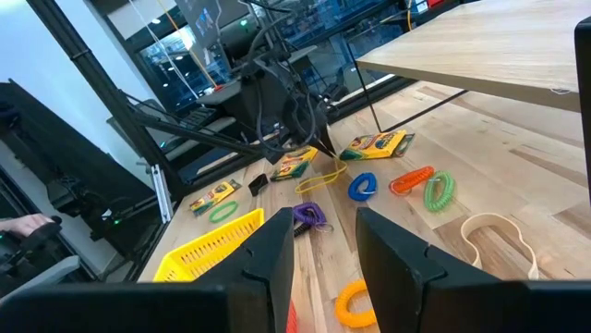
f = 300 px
**If the image centre were the origin and the x-axis pointed right, would the orange coil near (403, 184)'s x value be positive or negative?**
positive

**If I flick the orange coil sideways toward whichever left-or-right border of the image is farthest, does it go right or left?**
left

**To move the yellow basket near (189, 260) toward the middle of the image, do I slide it left or right?**
right

